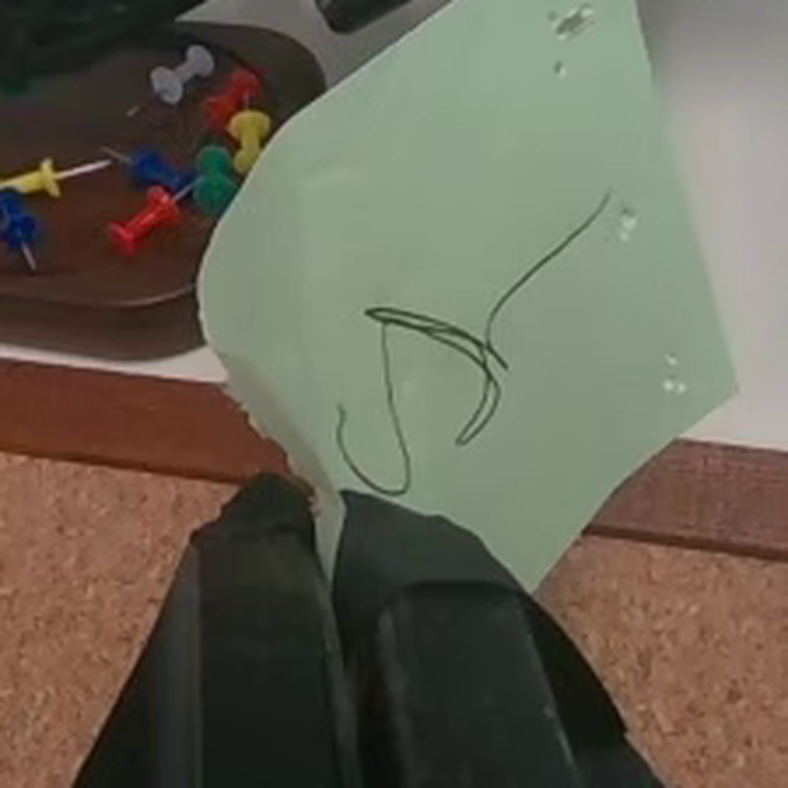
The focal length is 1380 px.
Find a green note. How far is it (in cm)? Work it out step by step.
Pixel: (457, 278)
Edges: (372, 61), (613, 488)
Size in pixels = √((613 − 372)² + (488 − 61)²) = 490 px
Physical size ≈ 4.7 cm
Distance from the camera = focal length × physical size / size in pixels = 1380 × 4.7 / 490 = 13.2 cm
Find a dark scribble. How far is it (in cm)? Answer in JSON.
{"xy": [478, 348], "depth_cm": 12.7}
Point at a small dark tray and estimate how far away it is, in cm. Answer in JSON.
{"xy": [99, 302], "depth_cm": 23.1}
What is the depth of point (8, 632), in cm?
18.8
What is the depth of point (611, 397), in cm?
13.0
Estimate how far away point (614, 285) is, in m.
0.130
